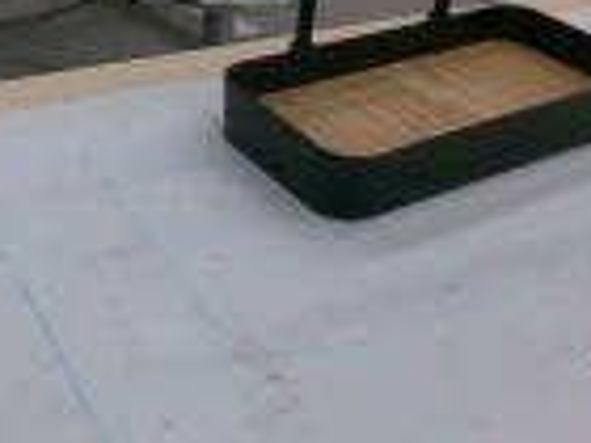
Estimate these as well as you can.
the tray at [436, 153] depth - 38.8 centimeters
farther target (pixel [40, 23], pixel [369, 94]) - pixel [40, 23]
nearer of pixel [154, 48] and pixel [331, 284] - pixel [331, 284]
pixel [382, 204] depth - 38.1 centimeters
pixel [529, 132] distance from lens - 42.2 centimeters
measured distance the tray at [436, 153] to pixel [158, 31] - 178.0 centimeters
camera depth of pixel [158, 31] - 208.0 centimeters
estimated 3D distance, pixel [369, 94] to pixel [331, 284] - 14.5 centimeters
